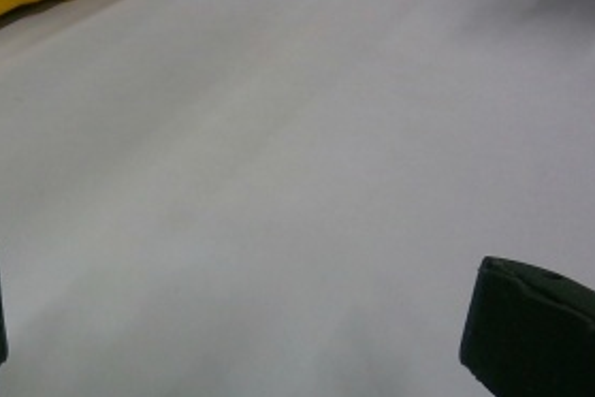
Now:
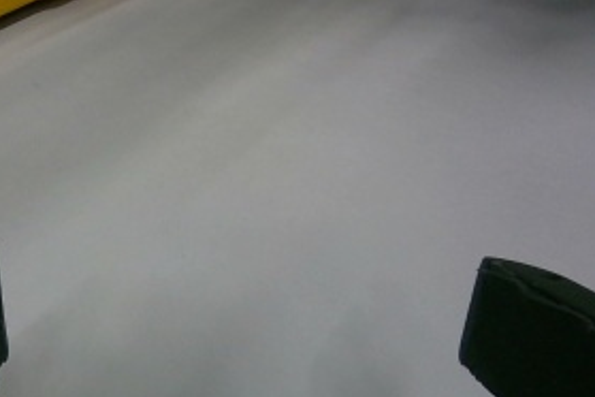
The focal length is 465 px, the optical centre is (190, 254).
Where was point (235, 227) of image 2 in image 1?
[230, 253]
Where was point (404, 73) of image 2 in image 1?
[406, 76]
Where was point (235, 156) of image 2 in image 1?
[229, 173]
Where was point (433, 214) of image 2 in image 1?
[442, 233]
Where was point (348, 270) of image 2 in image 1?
[352, 298]
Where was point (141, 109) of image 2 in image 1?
[129, 123]
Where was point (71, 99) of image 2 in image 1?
[54, 113]
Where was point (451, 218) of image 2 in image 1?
[460, 237]
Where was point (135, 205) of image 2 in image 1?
[122, 231]
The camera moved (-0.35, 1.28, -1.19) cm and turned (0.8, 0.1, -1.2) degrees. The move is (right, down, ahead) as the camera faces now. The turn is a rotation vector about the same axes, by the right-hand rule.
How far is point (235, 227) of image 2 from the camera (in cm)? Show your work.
Match in image 1: (230, 253)
Lens distortion: small
Corrected for the turn = (230, 253) rotated by (-0.8, -0.1, 1.2) degrees = (229, 260)
Disparity in y = 260 - 227 = 33 px
Pixels from centre = 260 - 254 = 6 px
Depth = (focal length × move down - pixels from centre × move ahead) / disparity = (465 × 1.28 - 6 × (-1.19)) / 33 = (595.2 - (-7.14)) / 33 = 602.34 / 33 = 18.3 cm
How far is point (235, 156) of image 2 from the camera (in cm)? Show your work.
Match in image 1: (229, 173)
Lens distortion: small
Corrected for the turn = (229, 173) rotated by (-0.8, -0.1, 1.2) degrees = (230, 181)
Disparity in y = 181 - 156 = 25 px
Pixels from centre = 181 - 254 = -73 px
Depth = (focal length × move down - pixels from centre × move ahead) / disparity = (465 × 1.28 - (-73) × (-1.19)) / 25 = (595.2 - 86.87) / 25 = 508.33 / 25 = 20.3 cm
